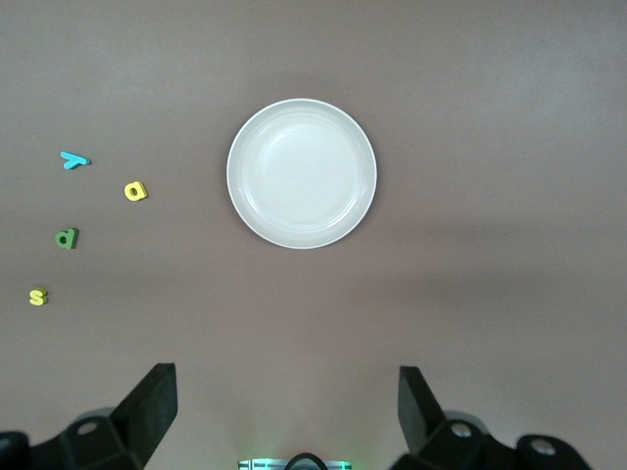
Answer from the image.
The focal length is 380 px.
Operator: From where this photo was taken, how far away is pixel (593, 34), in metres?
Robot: Roughly 0.476 m.
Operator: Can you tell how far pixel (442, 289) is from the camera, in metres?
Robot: Somewhere near 0.565 m.
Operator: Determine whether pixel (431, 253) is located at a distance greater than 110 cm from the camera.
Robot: no
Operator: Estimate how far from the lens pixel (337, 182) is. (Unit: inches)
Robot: I'd say 20.5 in.
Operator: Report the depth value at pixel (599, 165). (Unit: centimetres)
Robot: Roughly 51.8 cm from the viewpoint.
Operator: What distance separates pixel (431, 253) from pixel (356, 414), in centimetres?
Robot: Approximately 29.8 cm.
